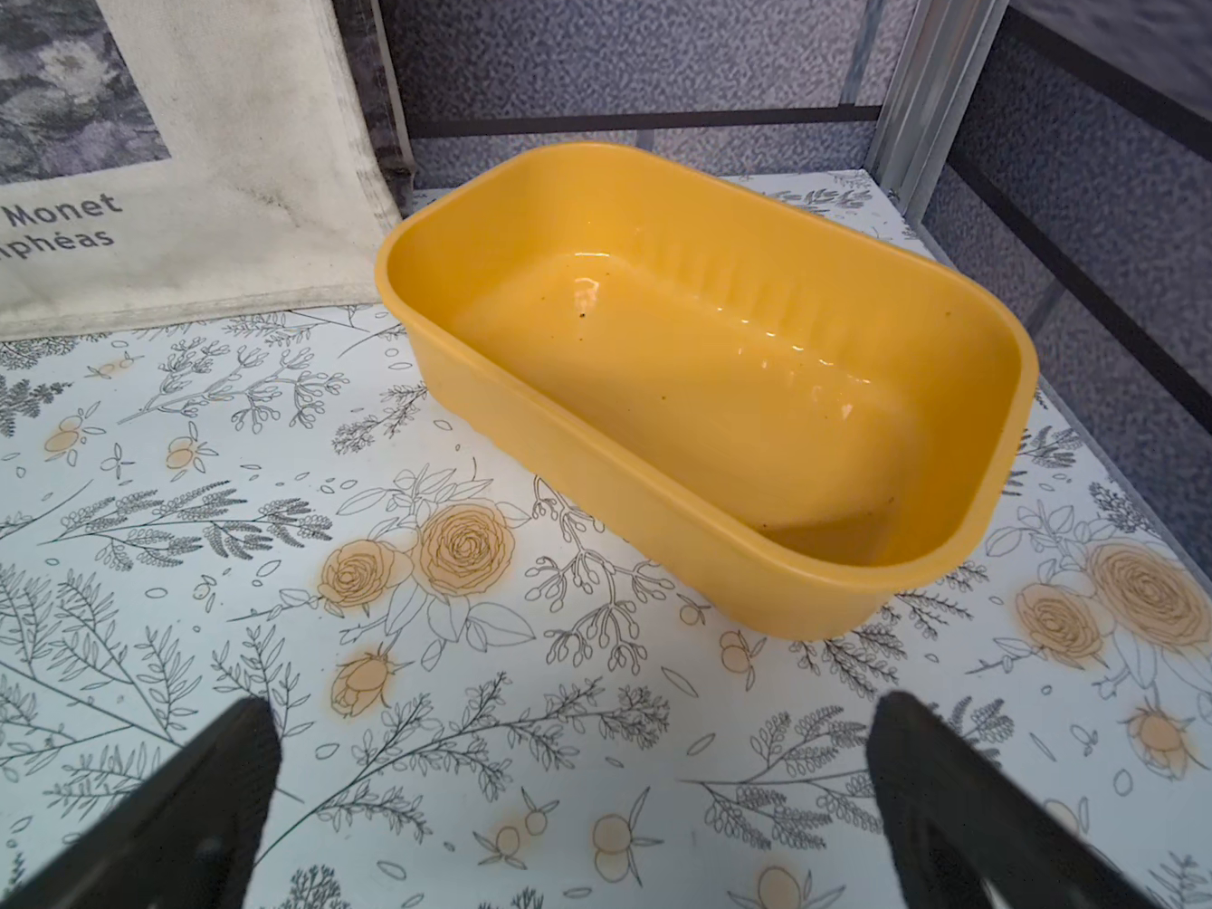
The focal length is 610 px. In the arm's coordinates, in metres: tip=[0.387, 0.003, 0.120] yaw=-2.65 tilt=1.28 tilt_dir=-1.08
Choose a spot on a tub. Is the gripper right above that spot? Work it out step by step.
Tub: pixel (628, 521)
Spot straight below the gripper: (573, 882)
Offset right in the image ~ 0.021 m
Offset up in the image ~ 0.094 m
Image right, in the arm's axes = (cos(yaw), sin(yaw)) = (cos(-2.65), sin(-2.65)) = (-0.882, -0.472)
Image up, in the arm's axes = (-sin(yaw), cos(yaw)) = (0.472, -0.882)
Move = offset right * image right + offset up * image up = 0.021 * (-0.882, -0.472) + 0.094 * (0.472, -0.882) = (0.026, -0.093) m
Goal = tip + move = (0.387, 0.003) + (0.026, -0.093) = (0.413, -0.090) m
Length of the move = sqrt(0.026**2 + (-0.093)**2) = 0.097 m
Lined up (within 0.02 m)? 0.097 >= 0.02, so no
